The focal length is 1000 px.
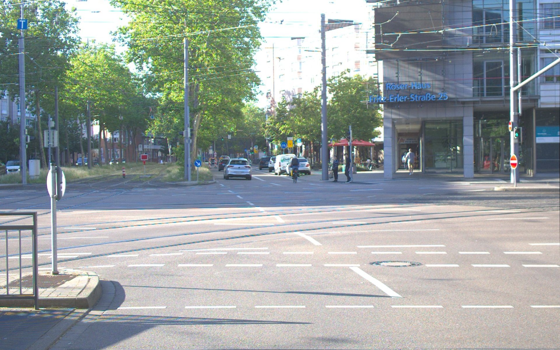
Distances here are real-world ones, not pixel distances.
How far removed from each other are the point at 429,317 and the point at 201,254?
6961 mm

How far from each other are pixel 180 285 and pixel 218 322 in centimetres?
278

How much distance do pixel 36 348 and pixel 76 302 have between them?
2.09 m

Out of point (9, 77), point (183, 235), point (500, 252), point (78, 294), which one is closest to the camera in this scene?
point (78, 294)

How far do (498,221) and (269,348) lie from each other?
51.4 ft

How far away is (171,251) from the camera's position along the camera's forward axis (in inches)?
662

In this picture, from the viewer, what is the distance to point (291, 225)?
22.5 metres

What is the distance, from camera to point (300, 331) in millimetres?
8858

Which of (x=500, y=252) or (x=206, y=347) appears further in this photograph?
(x=500, y=252)

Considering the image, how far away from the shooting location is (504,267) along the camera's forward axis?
13990mm

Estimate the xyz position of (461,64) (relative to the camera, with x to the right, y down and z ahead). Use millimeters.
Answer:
(11570, -6661, 62917)

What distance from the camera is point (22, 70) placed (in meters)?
69.7

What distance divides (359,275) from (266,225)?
956 cm

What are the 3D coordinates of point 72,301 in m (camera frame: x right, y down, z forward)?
(-2.09, 1.31, 10.15)

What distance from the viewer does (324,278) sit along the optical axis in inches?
504

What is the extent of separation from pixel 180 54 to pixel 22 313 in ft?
195

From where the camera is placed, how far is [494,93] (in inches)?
2460

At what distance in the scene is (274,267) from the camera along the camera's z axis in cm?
1403

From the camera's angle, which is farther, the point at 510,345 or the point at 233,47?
the point at 233,47

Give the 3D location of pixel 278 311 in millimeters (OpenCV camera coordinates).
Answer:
(1, 1402, 10057)

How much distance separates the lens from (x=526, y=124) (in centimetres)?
5818

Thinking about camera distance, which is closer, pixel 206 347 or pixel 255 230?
pixel 206 347

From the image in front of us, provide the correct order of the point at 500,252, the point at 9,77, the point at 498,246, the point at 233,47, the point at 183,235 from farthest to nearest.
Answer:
the point at 233,47, the point at 9,77, the point at 183,235, the point at 498,246, the point at 500,252
